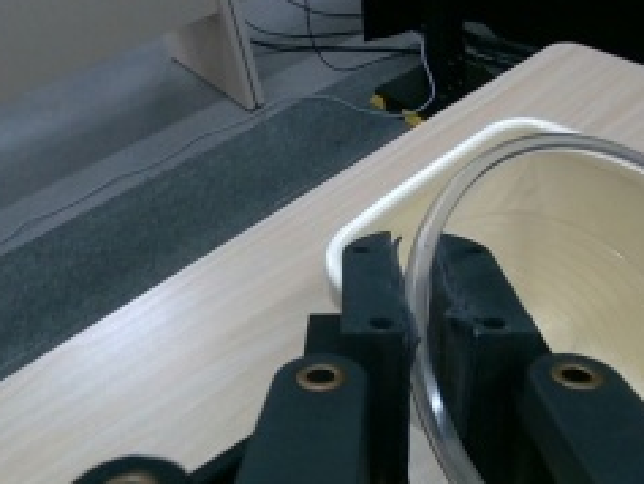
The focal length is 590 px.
<question>Checking: how far is point (210, 74) from my camera right now?
Options: 974 centimetres | 2122 centimetres | 447 centimetres | 205 centimetres</question>
<answer>205 centimetres</answer>
<question>Point (120, 246) — depth?
Options: 156 centimetres | 72 centimetres</question>
<answer>156 centimetres</answer>
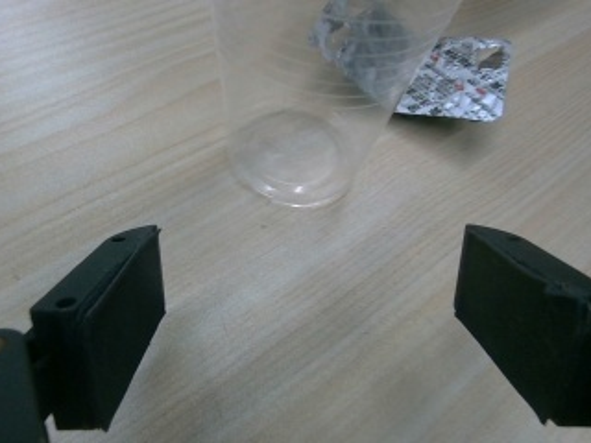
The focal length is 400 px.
<question>Checking: how far is the silver blister pack at pixel (453, 87) from my camera right now?
Options: 47 centimetres | 28 centimetres | 17 centimetres | 10 centimetres</question>
<answer>17 centimetres</answer>
<question>The worktop at pixel (28, 119) — depth?
Options: 30 centimetres | 15 centimetres</question>
<answer>15 centimetres</answer>
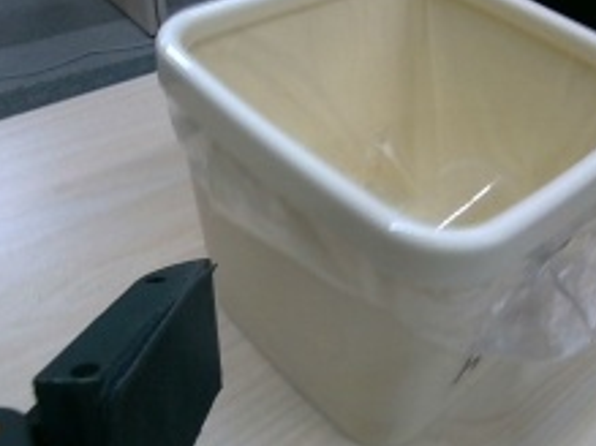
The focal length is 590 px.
<question>Checking: how far is point (502, 82) from my camera right now?
Options: 54 centimetres | 28 centimetres</question>
<answer>28 centimetres</answer>
<question>Point (521, 262) — depth?
Options: 123 centimetres | 34 centimetres | 64 centimetres | 18 centimetres</question>
<answer>18 centimetres</answer>
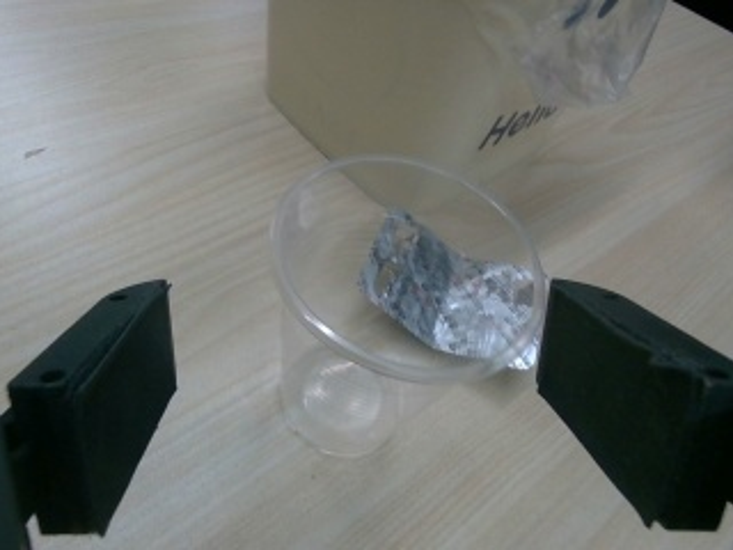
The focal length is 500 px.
<question>Checking: how far is the foil wad at pixel (447, 289) from my camera right now?
Options: 14 centimetres | 5 centimetres | 24 centimetres | 9 centimetres</question>
<answer>24 centimetres</answer>
<question>Point (498, 143) — depth?
Options: 27 centimetres | 54 centimetres</question>
<answer>27 centimetres</answer>
